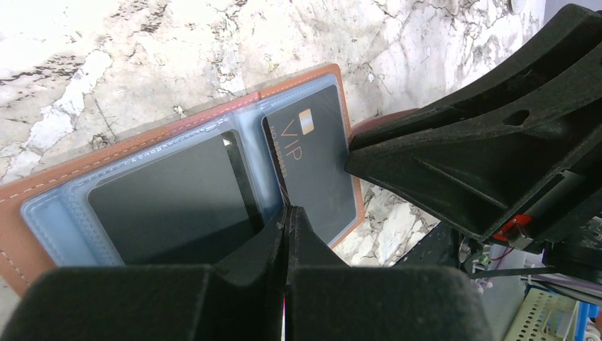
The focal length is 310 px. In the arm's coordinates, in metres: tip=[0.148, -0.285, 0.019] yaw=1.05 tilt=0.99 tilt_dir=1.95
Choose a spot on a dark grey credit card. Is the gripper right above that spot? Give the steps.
Dark grey credit card: pixel (304, 128)
Going straight down, the gripper lands at: (283, 211)
Offset right in the image ≈ 0.014 m
Offset up in the image ≈ 0.040 m
Image right, in the arm's axes = (cos(yaw), sin(yaw)) = (cos(1.05), sin(1.05)) = (0.498, 0.867)
Image up, in the arm's axes = (-sin(yaw), cos(yaw)) = (-0.867, 0.498)
Move = offset right · image right + offset up · image up = 0.014 · (0.498, 0.867) + 0.040 · (-0.867, 0.498) = (-0.028, 0.032) m
Target = tip + move = (0.148, -0.285) + (-0.028, 0.032) = (0.120, -0.253) m
Distance to move = √((-0.028)² + 0.032²) = 0.043 m
Lined up (within 0.02 m)? 0.043 ≥ 0.02, so no
